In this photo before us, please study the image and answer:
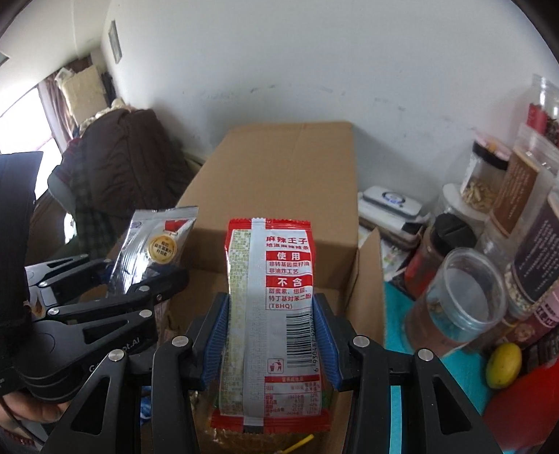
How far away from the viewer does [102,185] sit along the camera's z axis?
51.0cm

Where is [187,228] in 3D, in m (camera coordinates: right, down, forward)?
(-0.069, 0.000, 0.159)

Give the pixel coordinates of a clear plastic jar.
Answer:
[458, 296]

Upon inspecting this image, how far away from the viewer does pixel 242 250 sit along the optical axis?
13.4 cm

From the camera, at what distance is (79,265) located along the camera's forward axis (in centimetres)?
12.2

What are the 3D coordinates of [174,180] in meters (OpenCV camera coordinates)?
(-0.361, -0.166, 0.703)

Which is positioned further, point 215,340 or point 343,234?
point 343,234

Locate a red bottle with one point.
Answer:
(530, 409)

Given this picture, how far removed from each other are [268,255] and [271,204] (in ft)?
0.412

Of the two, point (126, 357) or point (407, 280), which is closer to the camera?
point (126, 357)

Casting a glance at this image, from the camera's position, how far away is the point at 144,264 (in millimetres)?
135

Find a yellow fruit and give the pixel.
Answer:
[503,360]

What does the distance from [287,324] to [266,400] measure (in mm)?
40

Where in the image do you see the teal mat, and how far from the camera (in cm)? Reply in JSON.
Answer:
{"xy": [396, 300], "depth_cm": 24.7}

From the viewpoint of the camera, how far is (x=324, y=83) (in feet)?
1.063

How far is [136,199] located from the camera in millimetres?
607

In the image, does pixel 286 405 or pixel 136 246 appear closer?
pixel 286 405

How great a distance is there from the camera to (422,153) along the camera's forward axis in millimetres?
274

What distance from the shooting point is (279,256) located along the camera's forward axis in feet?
0.428

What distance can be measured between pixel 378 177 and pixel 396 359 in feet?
1.149

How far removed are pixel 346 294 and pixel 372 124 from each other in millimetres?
263

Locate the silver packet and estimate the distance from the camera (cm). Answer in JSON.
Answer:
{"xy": [156, 245], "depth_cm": 14.3}
